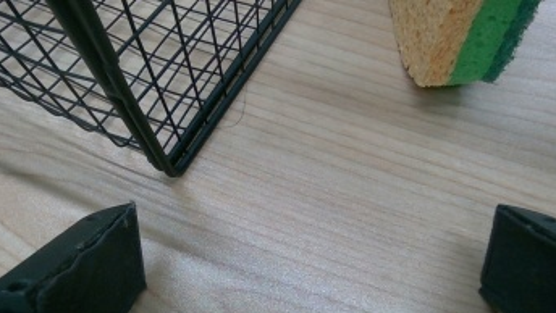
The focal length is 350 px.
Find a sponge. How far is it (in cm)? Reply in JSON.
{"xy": [458, 36], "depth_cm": 10.1}
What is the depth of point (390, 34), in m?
0.14
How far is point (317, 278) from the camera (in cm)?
9.5
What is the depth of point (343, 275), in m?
0.10
